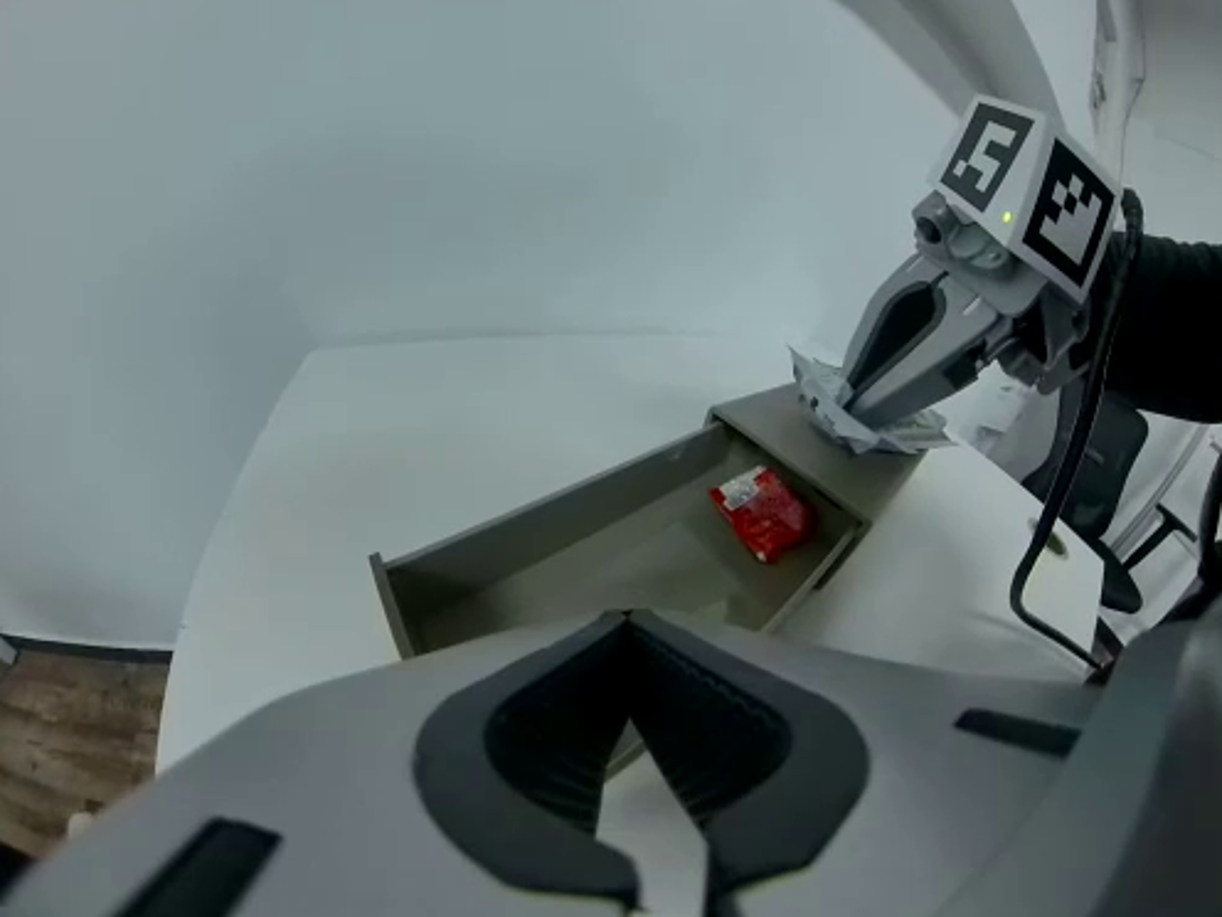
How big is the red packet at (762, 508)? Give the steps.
Real span ≈ 5.9 cm
Opposite edges: (739, 474), (791, 549)
Apparent span = sqrt((791 - 739)^2 + (549 - 474)^2) = 91 px
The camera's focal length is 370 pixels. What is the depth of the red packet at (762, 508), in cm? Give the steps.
Depth = focal length * real span / apparent span = 370 * 5.9 / 91 = 24.0 cm
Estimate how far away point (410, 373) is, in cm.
34.4
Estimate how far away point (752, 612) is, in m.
0.186
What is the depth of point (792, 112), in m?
0.399
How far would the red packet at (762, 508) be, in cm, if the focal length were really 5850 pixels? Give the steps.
Depth = focal length * real span / apparent span = 5850 * 5.9 / 91 = 379.3 cm
